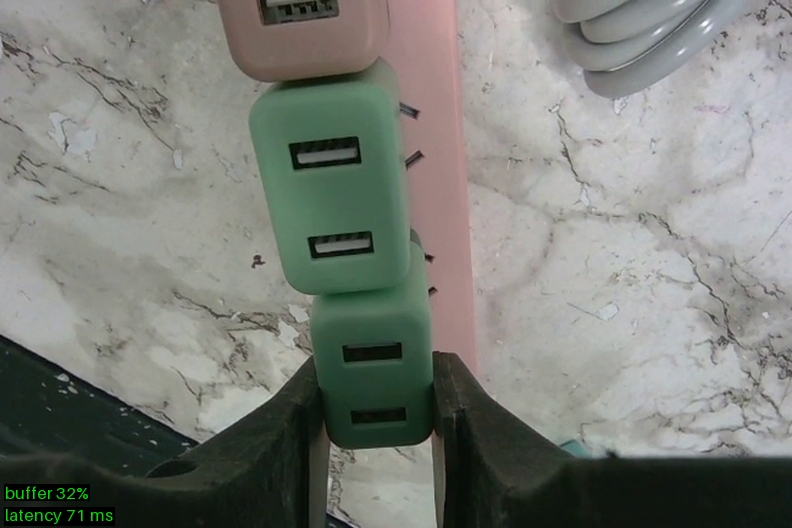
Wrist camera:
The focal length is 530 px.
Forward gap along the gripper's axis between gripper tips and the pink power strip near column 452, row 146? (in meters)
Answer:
~0.038 meters.
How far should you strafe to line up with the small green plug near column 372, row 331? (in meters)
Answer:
0.001 meters to the left.
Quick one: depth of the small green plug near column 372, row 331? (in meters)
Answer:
~0.113 meters.
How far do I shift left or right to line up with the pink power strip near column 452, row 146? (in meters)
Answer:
0.019 meters to the right.
